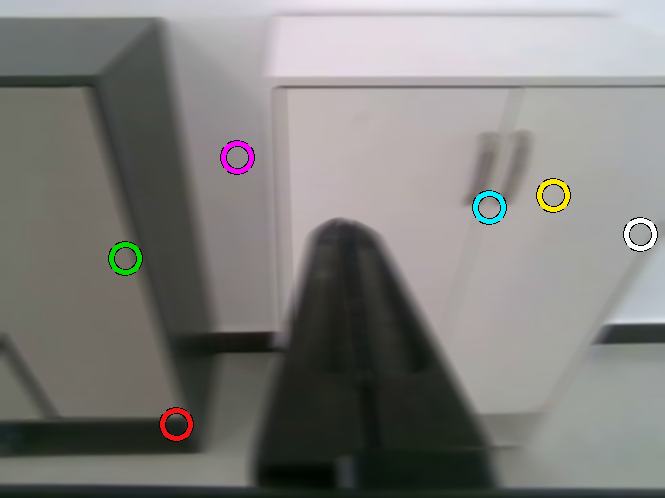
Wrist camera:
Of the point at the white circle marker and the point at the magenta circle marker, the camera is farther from the point at the magenta circle marker.
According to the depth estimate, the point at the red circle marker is 0.792 meters from the camera.
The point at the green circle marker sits 0.541 meters from the camera.
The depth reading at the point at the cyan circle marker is 0.536 meters.
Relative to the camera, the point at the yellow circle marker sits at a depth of 0.531 meters.
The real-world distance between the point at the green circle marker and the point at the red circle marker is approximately 0.396 meters.
